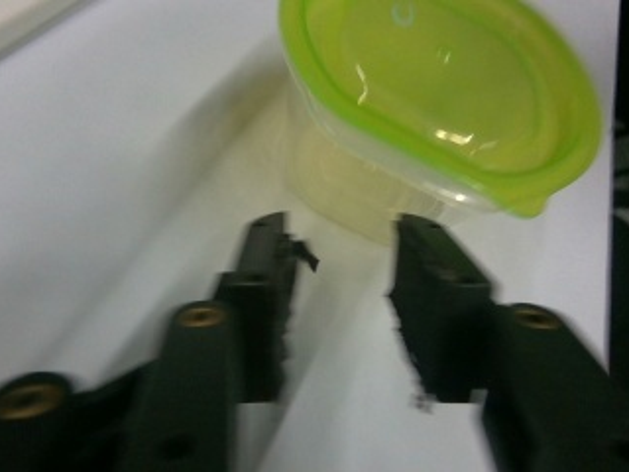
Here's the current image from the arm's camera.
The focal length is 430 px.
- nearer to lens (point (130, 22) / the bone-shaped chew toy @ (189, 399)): Bone-shaped chew toy not found.
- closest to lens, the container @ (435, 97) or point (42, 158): container @ (435, 97)
